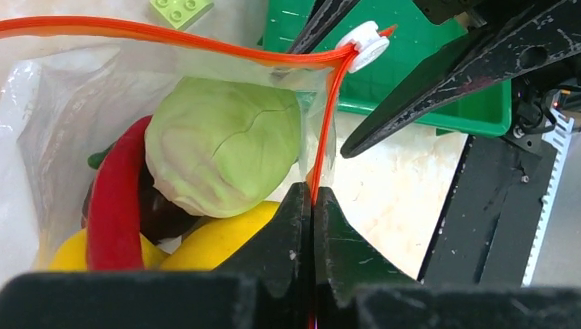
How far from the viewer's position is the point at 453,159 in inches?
17.87

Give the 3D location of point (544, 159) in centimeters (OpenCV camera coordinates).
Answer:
(29.5, -0.6, 48.6)

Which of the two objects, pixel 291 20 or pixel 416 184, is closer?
pixel 291 20

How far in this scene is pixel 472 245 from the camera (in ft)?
1.467

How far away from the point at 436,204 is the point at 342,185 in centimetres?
10.8

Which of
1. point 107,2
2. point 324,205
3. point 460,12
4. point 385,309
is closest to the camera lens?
point 385,309

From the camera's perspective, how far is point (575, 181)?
50.2 centimetres

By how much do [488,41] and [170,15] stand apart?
0.921 ft

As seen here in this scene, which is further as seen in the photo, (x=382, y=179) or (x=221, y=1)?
(x=382, y=179)

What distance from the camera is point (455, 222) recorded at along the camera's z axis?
445 millimetres

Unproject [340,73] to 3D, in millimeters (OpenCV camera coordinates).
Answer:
(16, -29, 136)

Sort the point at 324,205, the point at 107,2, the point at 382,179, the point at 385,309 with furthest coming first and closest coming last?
1. the point at 382,179
2. the point at 107,2
3. the point at 324,205
4. the point at 385,309

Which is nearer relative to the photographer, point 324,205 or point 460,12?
point 324,205

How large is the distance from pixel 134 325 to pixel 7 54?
381 millimetres

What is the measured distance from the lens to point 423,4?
0.636 ft

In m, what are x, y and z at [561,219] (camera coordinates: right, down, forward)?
(0.315, 0.064, 0.488)

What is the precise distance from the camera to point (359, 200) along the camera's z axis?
41.6 centimetres

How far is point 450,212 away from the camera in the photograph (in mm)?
444

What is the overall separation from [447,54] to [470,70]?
0.023m

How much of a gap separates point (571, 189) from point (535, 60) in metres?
0.441

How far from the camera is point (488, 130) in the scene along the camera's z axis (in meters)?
0.395

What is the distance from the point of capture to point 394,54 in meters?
0.443

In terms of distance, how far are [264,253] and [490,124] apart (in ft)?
1.207
